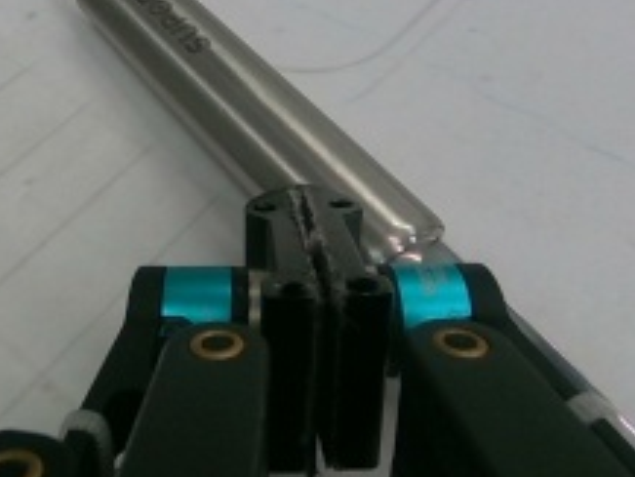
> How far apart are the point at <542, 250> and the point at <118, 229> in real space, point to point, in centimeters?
7.9
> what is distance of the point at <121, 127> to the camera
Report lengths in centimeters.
12.9
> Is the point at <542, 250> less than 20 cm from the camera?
Yes.
